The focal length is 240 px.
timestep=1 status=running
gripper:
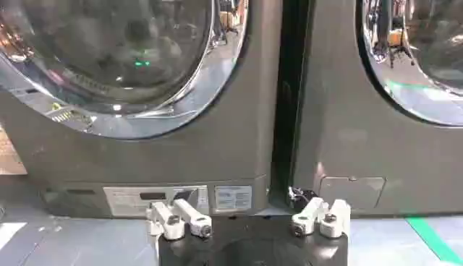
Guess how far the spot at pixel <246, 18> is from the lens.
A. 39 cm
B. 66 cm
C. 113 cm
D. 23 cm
A
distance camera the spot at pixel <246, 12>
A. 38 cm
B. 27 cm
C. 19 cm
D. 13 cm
A
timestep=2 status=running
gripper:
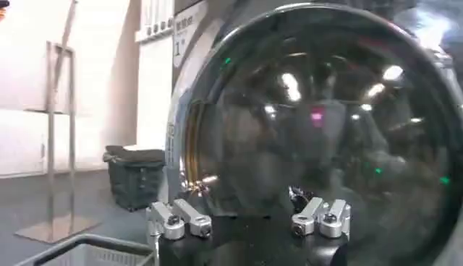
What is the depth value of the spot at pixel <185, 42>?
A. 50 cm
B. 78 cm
A
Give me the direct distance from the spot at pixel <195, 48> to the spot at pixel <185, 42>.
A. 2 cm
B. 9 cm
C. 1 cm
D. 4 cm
D
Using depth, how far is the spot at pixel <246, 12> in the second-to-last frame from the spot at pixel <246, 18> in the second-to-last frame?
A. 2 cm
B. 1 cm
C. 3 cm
B
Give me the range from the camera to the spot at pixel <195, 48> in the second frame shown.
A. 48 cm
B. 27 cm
A
